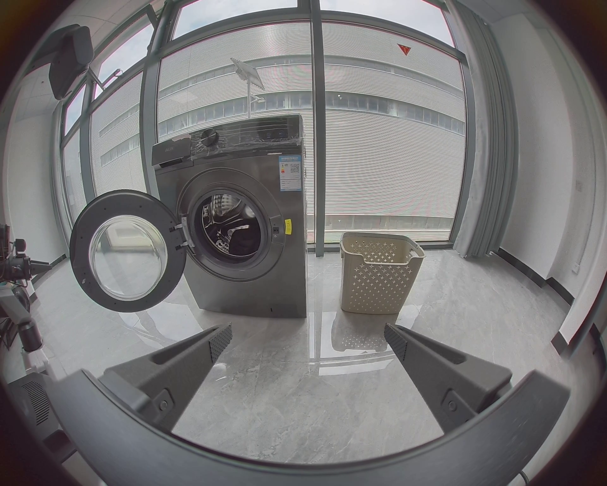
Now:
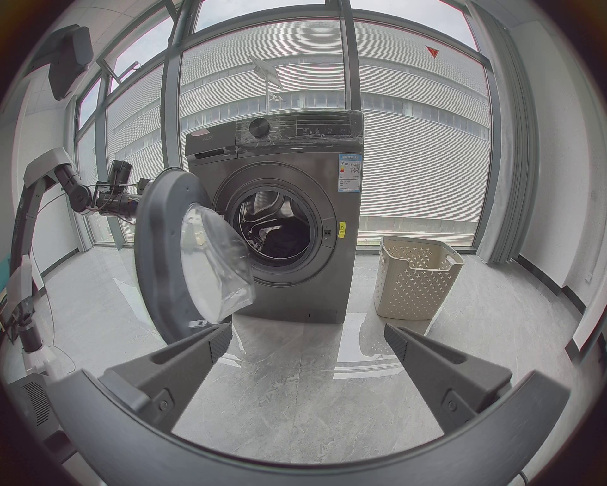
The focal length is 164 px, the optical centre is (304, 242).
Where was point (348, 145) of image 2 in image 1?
[287, 147]
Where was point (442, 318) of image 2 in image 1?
[409, 313]
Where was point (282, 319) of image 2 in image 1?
[248, 314]
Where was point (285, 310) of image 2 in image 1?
[249, 305]
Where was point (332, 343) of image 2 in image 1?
[293, 336]
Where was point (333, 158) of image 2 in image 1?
[274, 160]
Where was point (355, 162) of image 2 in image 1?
[294, 162]
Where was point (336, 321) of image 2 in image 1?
[299, 316]
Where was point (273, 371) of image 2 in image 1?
[236, 363]
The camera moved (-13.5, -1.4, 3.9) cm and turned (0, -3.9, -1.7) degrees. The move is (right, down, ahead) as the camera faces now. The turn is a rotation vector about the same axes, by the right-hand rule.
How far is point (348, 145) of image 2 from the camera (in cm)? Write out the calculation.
Same point in image 1: (287, 147)
Lens distortion: too large to triangulate
Estimated depth ≈ 40.6 cm
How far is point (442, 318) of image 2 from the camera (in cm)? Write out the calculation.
Same point in image 1: (409, 313)
Lens distortion: too large to triangulate
Estimated depth ≈ 65.8 cm
